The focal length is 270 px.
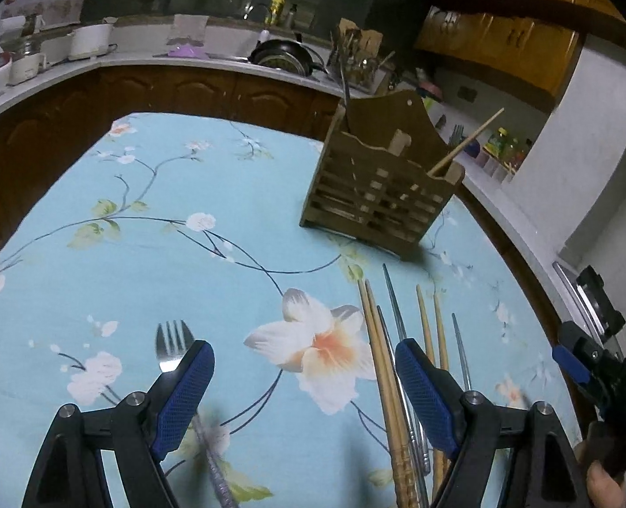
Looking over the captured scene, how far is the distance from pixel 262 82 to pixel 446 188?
3.204ft

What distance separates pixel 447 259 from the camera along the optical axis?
1.384 ft

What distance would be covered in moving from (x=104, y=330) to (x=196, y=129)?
0.429m

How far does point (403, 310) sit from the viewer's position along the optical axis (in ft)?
0.995

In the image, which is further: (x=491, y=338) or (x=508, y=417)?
(x=491, y=338)

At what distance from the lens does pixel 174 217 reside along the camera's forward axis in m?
0.299

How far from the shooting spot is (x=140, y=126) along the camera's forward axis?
16.91 inches

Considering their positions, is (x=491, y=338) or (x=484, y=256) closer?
(x=491, y=338)

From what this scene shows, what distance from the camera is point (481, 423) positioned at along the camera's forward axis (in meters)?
0.056

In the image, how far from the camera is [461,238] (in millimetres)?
500

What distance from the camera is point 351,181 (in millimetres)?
309

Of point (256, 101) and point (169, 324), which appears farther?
point (256, 101)

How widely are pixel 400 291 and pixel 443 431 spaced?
27.2 centimetres

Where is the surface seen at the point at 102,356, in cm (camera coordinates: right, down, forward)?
(-16.4, 7.9, 16.2)

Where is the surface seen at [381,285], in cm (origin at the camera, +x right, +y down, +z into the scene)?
(8.1, 3.7, 32.3)

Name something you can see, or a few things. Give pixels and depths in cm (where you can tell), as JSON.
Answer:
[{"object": "pale countertop", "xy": [80, 63]}, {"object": "slatted wooden utensil holder", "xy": [382, 189], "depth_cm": 31.0}, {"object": "wok", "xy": [283, 57]}, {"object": "blue floral tablecloth", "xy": [146, 251], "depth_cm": 25.1}, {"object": "metal fork", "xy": [173, 345], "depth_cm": 19.4}]

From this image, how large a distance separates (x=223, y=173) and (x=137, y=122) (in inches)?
10.49

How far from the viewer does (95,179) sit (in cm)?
29.4
